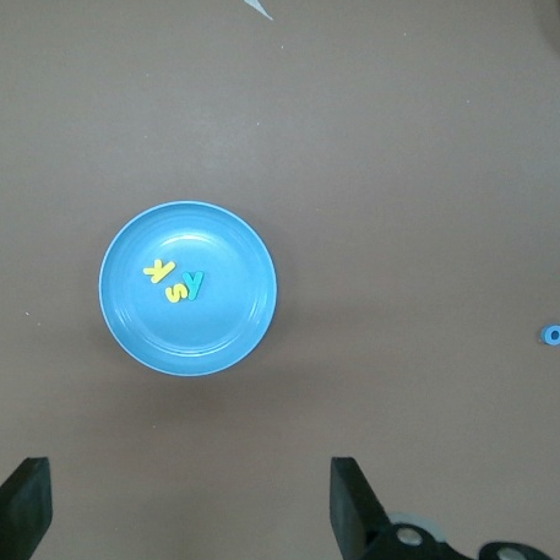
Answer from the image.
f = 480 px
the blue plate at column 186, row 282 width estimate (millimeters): 196
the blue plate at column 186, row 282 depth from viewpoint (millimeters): 545
